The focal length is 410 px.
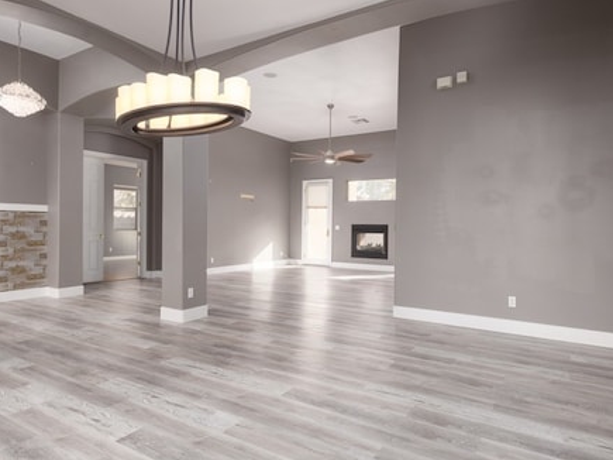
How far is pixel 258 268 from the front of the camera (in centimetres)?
1071

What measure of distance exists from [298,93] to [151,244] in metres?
4.55

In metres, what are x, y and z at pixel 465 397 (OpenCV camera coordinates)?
(1.08, 1.13, 2.77)

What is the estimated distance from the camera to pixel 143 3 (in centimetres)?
363

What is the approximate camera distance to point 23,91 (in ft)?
15.6

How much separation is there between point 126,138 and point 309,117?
3930 mm

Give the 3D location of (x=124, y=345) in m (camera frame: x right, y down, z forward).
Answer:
(-1.72, 1.09, 3.92)

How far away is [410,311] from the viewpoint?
199 inches

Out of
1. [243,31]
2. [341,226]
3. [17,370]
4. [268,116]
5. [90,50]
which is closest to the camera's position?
[17,370]

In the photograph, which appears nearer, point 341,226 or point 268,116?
point 268,116

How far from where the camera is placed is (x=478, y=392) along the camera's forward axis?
2.84 meters

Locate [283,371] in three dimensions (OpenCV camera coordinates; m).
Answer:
(-0.18, 1.12, 3.24)

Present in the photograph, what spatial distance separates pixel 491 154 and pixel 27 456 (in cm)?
466

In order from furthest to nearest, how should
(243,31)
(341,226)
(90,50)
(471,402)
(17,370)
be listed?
(341,226) → (90,50) → (243,31) → (17,370) → (471,402)

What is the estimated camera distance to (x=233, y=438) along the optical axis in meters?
2.23

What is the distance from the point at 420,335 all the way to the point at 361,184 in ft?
23.2

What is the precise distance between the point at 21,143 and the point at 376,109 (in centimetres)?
632

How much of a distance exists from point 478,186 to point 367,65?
2758mm

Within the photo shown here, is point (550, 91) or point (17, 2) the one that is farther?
point (550, 91)

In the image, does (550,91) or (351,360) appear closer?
(351,360)

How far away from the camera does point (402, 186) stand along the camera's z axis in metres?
5.12

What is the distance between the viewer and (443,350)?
3.80m

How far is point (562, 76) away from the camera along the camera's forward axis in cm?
416
